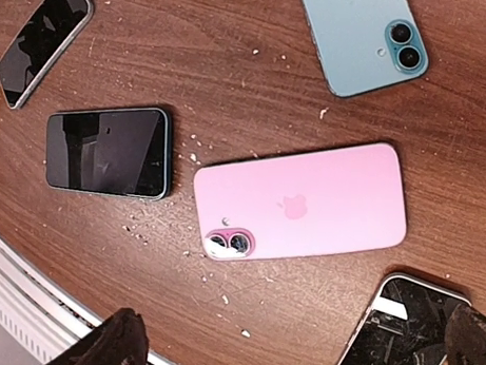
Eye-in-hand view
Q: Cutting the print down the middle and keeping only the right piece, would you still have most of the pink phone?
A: Yes
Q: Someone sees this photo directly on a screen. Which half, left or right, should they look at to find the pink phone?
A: Right
